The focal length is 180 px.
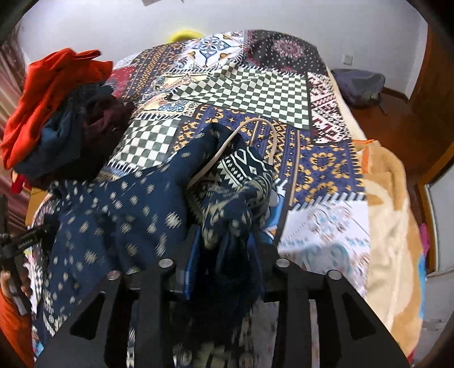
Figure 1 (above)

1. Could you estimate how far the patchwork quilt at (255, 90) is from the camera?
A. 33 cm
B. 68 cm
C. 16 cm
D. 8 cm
A
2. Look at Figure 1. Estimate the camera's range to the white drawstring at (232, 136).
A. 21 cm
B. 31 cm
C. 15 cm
A
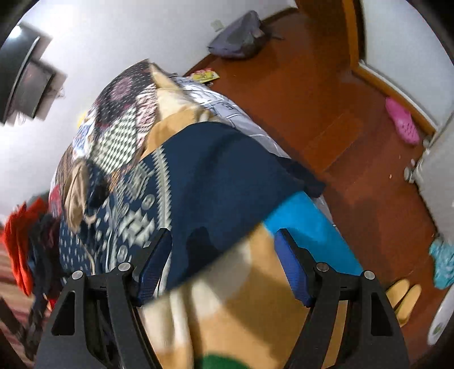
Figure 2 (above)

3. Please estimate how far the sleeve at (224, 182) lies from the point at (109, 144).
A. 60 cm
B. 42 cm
B
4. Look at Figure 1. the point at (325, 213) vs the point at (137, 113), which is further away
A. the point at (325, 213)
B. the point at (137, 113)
B
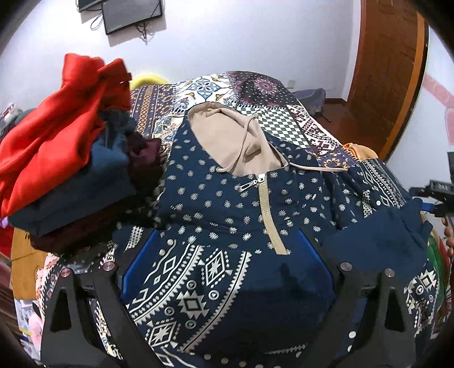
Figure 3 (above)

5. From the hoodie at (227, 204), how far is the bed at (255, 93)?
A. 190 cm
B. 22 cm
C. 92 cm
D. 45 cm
D
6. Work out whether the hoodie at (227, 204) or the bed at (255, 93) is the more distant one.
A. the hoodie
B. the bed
B
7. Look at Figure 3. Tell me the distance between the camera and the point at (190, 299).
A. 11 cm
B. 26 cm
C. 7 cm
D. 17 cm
D
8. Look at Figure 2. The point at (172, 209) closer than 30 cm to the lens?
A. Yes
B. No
A
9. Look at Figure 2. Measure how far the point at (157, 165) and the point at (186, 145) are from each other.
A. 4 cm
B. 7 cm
A
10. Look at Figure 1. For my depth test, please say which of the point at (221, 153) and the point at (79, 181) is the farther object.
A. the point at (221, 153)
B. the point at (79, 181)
B
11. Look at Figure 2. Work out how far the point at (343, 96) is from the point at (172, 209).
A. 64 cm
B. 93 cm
B
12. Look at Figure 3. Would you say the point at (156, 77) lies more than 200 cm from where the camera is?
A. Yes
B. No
B
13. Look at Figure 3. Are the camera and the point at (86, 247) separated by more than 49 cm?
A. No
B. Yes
A
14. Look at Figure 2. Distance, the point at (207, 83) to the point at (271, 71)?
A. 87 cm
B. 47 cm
B
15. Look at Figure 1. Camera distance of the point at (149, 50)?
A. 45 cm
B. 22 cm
A
